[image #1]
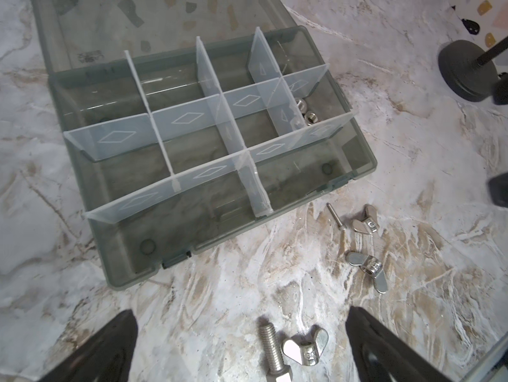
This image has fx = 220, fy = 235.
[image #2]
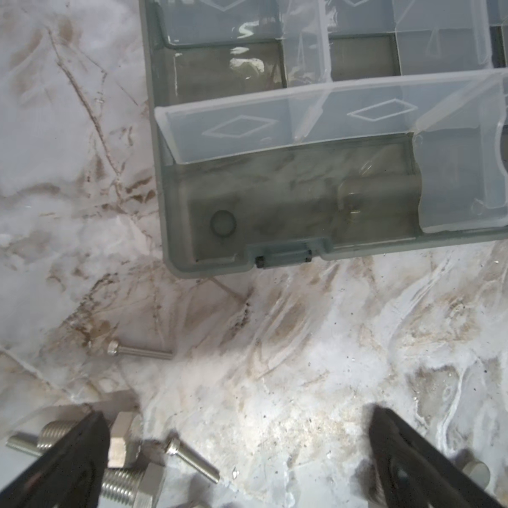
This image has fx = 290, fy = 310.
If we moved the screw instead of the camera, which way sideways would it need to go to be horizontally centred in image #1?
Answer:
left
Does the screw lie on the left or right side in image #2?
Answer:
left
